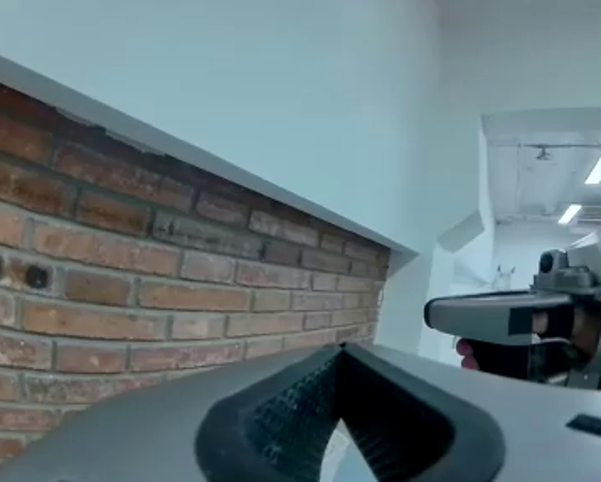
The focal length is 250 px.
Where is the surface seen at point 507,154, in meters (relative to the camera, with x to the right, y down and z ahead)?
(2.640, -1.110, 2.501)

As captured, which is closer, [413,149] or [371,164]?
[371,164]

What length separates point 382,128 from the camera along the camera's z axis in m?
0.655

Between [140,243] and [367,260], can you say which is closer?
[140,243]

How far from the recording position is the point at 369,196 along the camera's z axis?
628mm

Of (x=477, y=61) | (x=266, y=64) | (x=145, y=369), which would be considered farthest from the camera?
(x=477, y=61)

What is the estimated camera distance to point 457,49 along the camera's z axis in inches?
41.27

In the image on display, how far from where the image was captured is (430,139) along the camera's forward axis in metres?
0.980

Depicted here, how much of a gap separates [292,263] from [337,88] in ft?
1.418

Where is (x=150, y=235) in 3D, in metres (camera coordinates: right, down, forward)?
(-0.253, -0.008, 0.408)

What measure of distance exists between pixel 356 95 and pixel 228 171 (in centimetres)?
37.9

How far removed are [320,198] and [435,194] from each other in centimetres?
69.5

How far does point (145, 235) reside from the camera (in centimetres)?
40.2

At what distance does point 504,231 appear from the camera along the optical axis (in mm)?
4840

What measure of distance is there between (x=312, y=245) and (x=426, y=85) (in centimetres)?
91.6

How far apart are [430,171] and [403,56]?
0.483 meters

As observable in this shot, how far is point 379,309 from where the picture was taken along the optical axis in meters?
1.036

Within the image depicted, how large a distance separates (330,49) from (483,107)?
96.1 centimetres

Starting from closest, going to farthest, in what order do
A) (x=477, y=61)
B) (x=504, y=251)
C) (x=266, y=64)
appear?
(x=266, y=64)
(x=477, y=61)
(x=504, y=251)

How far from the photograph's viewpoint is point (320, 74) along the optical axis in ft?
1.488

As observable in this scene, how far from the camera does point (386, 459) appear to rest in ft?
0.244

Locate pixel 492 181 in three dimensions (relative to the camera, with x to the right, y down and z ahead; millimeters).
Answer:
(3081, -953, 3324)

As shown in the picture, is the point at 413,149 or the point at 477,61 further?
the point at 477,61
